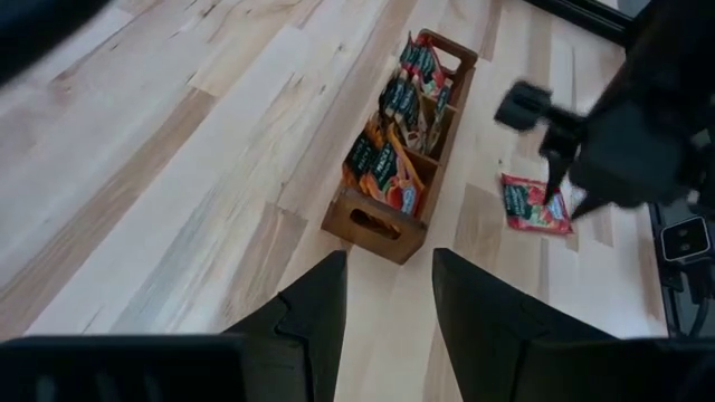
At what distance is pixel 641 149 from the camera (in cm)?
22.1

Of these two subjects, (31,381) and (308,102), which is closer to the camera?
(31,381)

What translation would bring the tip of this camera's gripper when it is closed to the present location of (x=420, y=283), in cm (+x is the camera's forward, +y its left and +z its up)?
(20.3, -4.2, -4.9)

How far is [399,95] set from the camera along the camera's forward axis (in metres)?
0.322

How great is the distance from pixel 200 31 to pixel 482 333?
435mm

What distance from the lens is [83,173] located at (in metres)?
0.286

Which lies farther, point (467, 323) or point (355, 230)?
point (355, 230)

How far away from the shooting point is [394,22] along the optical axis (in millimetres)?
494

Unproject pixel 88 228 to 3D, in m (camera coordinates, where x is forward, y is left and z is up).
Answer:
(0.267, 0.202, -0.018)

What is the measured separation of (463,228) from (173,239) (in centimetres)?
25.5

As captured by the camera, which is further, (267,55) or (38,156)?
(267,55)

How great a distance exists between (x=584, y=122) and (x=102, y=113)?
396 mm

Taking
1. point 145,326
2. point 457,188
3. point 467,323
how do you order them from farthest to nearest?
1. point 457,188
2. point 145,326
3. point 467,323

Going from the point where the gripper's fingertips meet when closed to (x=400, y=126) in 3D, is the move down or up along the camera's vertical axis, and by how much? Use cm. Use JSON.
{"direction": "up", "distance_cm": 8.6}

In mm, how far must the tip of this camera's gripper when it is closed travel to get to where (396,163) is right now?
193

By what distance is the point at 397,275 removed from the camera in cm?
31.1

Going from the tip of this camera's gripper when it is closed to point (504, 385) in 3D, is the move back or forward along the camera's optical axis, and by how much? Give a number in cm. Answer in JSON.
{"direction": "back", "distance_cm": 4.5}

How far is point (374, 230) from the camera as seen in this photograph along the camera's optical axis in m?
0.291

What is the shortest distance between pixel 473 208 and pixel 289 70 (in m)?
0.247

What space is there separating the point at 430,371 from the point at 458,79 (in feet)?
0.975

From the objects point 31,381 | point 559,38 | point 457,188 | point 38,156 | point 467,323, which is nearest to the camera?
point 31,381

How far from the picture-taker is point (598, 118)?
241mm

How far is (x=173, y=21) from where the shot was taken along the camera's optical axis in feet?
1.284

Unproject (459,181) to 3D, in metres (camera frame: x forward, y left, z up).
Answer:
(0.381, -0.105, 0.024)

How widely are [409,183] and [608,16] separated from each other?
61.2 cm

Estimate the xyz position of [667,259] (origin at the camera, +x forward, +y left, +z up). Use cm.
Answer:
(38.2, -32.8, -5.9)

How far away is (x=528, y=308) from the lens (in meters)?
0.068
